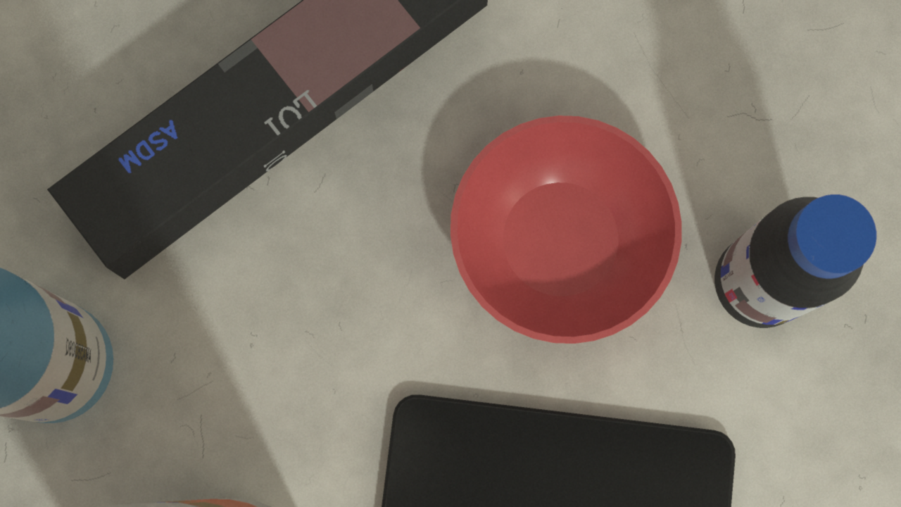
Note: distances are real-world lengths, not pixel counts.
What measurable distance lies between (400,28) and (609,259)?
14.1 centimetres

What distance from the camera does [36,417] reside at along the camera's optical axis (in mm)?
595

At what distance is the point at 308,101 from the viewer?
621 millimetres

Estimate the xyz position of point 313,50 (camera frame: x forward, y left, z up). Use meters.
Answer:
(0.625, 0.060, 0.090)

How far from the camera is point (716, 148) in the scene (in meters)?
0.66

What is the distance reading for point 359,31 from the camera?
0.63 metres

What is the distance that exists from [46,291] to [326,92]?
0.486 feet

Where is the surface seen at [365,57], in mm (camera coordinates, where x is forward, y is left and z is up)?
(625, 37, 87)

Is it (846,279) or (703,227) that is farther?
(703,227)

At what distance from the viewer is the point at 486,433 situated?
0.63 metres

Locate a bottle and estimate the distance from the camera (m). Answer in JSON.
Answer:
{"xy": [795, 260], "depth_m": 0.537}

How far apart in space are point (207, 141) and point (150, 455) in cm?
14.3

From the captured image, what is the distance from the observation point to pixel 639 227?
64.1cm

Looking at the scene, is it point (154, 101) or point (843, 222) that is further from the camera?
point (154, 101)

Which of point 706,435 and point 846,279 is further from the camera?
point 706,435

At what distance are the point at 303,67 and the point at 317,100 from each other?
1.6 centimetres

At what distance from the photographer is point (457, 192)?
622 mm

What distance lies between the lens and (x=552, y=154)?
25.35 inches
